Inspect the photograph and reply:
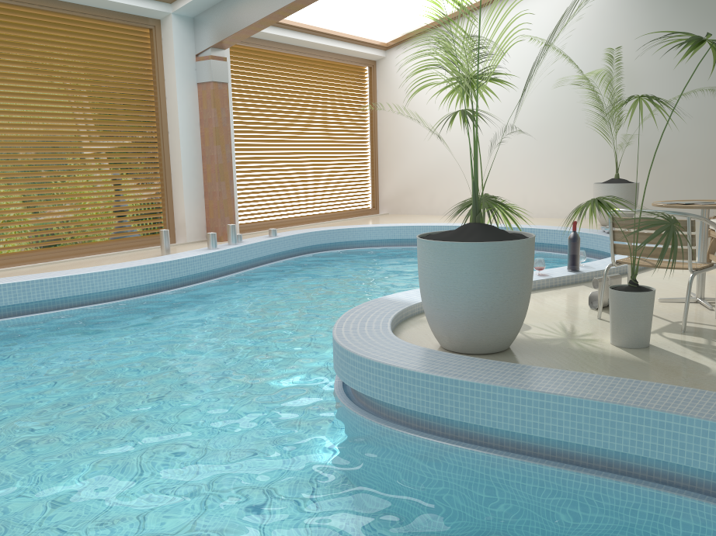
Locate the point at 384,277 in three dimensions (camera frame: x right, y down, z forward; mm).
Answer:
(309, 108, 7958)

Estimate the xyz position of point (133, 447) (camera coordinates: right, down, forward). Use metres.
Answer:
(-1.08, 0.87, 3.31)

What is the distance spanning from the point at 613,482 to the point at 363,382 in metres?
1.31

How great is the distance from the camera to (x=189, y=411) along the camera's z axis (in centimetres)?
377

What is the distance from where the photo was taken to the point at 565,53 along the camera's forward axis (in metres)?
11.5

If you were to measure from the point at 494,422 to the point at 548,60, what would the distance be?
32.6 feet

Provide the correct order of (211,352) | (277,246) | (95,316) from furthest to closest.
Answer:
(277,246), (95,316), (211,352)

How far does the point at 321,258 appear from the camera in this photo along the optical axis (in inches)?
379

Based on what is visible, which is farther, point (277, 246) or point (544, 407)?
point (277, 246)

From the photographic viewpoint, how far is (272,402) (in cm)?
387

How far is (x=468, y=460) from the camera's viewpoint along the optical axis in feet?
10.1

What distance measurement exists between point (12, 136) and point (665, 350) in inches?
285

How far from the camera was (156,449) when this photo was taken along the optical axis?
327 centimetres

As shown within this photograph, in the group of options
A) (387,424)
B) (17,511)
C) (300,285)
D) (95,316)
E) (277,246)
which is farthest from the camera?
(277,246)

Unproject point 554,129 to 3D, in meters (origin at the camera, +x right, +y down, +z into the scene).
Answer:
(3.35, -2.38, 11.83)

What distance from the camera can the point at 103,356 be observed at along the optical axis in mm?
4919

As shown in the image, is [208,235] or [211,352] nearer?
[211,352]

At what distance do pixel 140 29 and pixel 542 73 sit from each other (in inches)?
259

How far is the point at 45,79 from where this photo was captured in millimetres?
8215

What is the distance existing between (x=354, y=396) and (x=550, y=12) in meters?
9.70

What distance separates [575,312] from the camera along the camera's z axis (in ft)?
15.6

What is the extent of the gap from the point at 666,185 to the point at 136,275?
8281mm

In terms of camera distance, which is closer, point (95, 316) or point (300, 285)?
point (95, 316)
